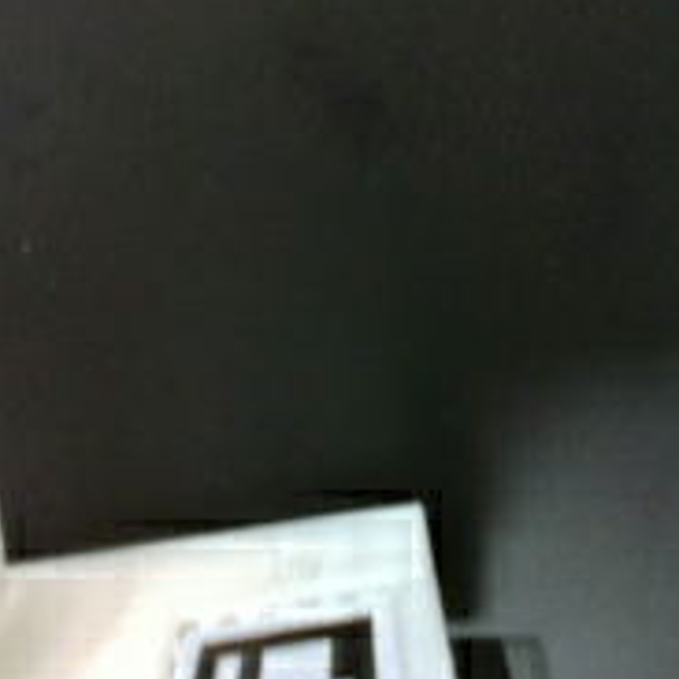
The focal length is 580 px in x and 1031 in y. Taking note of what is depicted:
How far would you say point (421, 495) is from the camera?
8.8 cm

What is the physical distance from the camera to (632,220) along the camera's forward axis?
0.272 feet

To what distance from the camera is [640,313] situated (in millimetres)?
85

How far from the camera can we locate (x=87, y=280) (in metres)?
0.08

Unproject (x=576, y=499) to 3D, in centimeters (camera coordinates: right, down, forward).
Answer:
(3.7, 1.4, 8.9)

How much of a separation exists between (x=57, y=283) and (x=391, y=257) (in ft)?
0.15

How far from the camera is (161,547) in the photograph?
0.09 meters

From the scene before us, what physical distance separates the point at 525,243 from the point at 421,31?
0.88 inches

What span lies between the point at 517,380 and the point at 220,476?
4.5 cm

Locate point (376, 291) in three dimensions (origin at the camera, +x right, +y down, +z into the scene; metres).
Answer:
(0.005, -0.004, 0.084)

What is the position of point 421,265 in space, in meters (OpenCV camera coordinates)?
(0.012, -0.006, 0.083)

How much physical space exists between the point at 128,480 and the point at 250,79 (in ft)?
0.12

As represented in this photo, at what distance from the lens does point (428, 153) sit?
81 millimetres

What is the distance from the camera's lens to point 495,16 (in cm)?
7.9

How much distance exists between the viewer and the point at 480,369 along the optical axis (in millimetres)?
86

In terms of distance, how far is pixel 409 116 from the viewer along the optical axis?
0.264 ft

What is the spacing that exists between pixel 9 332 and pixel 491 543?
0.07 meters

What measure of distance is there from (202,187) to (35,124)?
0.02 m
